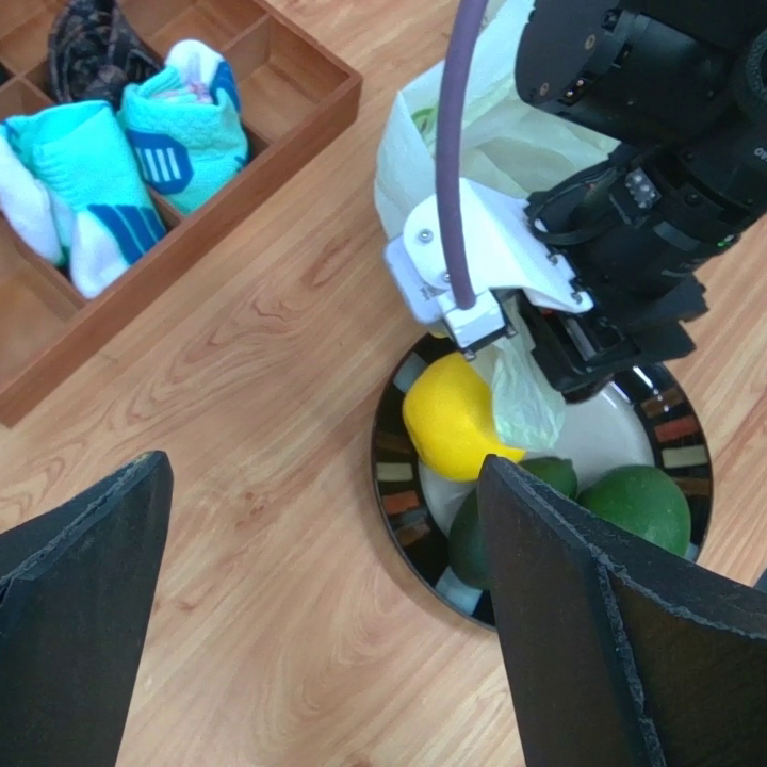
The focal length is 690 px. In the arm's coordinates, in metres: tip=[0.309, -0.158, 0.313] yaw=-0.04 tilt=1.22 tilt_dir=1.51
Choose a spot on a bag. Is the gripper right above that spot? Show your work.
Bag: pixel (527, 147)
Going straight down, the gripper lands at: (305, 585)
Error right in the image ≈ 0.117 m
Error up in the image ≈ 0.224 m
Image right, in the arm's axes = (cos(yaw), sin(yaw)) = (cos(-0.04), sin(-0.04)) = (0.999, -0.040)
Image up, in the arm's axes = (-sin(yaw), cos(yaw)) = (0.040, 0.999)
Move = error right × image right + error up × image up = 0.117 × (0.999, -0.040) + 0.224 × (0.040, 0.999) = (0.126, 0.219) m
Goal = tip + move = (0.309, -0.158) + (0.126, 0.219) = (0.435, 0.061) m
Length of the move = √(0.126² + 0.219²) = 0.253 m
Lined up (within 0.02 m)? 0.253 ≥ 0.02, so no
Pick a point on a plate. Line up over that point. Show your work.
Plate: pixel (637, 424)
Going straight down, the gripper lands at: (305, 585)
Error right in the image ≈ 0.223 m
Error up in the image ≈ 0.105 m
Image right, in the arm's axes = (cos(yaw), sin(yaw)) = (cos(-0.04), sin(-0.04)) = (0.999, -0.040)
Image up, in the arm's axes = (-sin(yaw), cos(yaw)) = (0.040, 0.999)
Move = error right × image right + error up × image up = 0.223 × (0.999, -0.040) + 0.105 × (0.040, 0.999) = (0.227, 0.096) m
Goal = tip + move = (0.309, -0.158) + (0.227, 0.096) = (0.536, -0.062) m
Length of the move = √(0.227² + 0.096²) = 0.246 m
Lined up to begin with (within 0.02 m)? 0.246 ≥ 0.02, so no
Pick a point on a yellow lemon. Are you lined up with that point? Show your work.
Yellow lemon: pixel (447, 406)
Going straight down, the gripper lands at: (305, 585)
Error right in the image ≈ 0.080 m
Error up in the image ≈ 0.095 m
Image right, in the arm's axes = (cos(yaw), sin(yaw)) = (cos(-0.04), sin(-0.04)) = (0.999, -0.040)
Image up, in the arm's axes = (-sin(yaw), cos(yaw)) = (0.040, 0.999)
Move = error right × image right + error up × image up = 0.080 × (0.999, -0.040) + 0.095 × (0.040, 0.999) = (0.084, 0.092) m
Goal = tip + move = (0.309, -0.158) + (0.084, 0.092) = (0.393, -0.066) m
Length of the move = √(0.084² + 0.092²) = 0.125 m
Lined up (within 0.02 m)? 0.125 ≥ 0.02, so no
